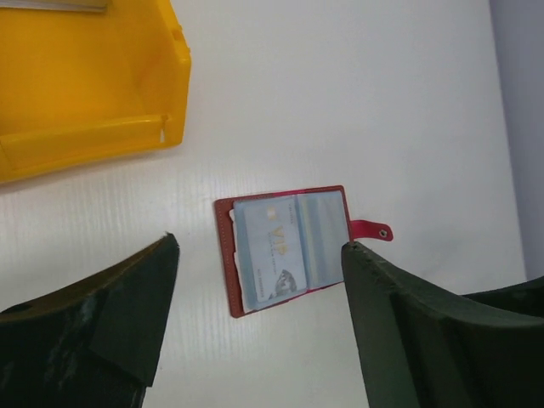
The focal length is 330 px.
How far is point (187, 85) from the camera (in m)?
0.213
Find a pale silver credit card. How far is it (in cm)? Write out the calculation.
Location: (270, 218)
Edges: (268, 200), (282, 297)
Size in pixels = sqrt((282 - 268)^2 + (297 - 200)^2) = 98 px
True size: about 9.0 cm
Depth = focal length * true size / size in pixels = 330 * 9.0 / 98 = 30.3 cm
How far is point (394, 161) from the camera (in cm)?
43.6
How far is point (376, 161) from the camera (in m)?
0.415
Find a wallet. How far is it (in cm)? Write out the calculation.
Location: (282, 240)
Edges: (299, 190), (314, 290)
Size in pixels = sqrt((314 - 299)^2 + (290 - 190)^2) = 101 px
True size: about 10.1 cm
Depth = focal length * true size / size in pixels = 330 * 10.1 / 101 = 33.0 cm
